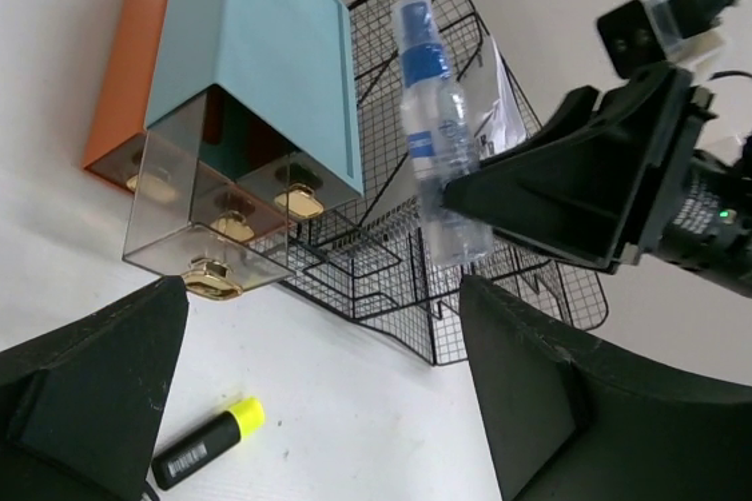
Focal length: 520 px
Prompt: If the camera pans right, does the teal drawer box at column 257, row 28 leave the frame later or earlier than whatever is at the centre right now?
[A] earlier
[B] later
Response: [A]

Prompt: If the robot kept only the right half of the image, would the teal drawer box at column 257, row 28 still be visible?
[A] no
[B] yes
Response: [A]

